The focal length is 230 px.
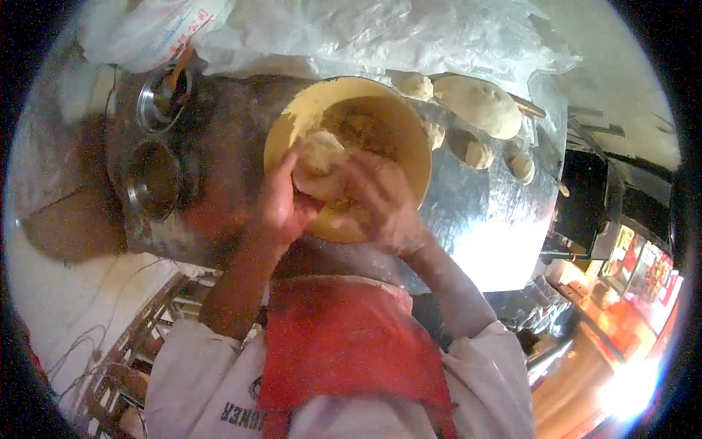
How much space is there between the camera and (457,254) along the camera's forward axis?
1.739 ft

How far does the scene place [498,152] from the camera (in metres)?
0.454

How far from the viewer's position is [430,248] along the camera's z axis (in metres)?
0.297

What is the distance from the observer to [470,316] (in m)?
0.293

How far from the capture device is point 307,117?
1.192 ft

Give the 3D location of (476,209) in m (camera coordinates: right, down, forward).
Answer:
(0.329, -0.034, 0.495)

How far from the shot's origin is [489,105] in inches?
13.81

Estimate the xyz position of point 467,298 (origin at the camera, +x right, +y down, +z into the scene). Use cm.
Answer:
(18.8, 11.6, 29.7)

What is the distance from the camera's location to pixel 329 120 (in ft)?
1.271

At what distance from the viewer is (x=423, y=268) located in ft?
0.983

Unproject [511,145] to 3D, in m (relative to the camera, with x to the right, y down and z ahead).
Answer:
(0.440, -0.205, 0.448)

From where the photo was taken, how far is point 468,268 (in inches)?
21.61
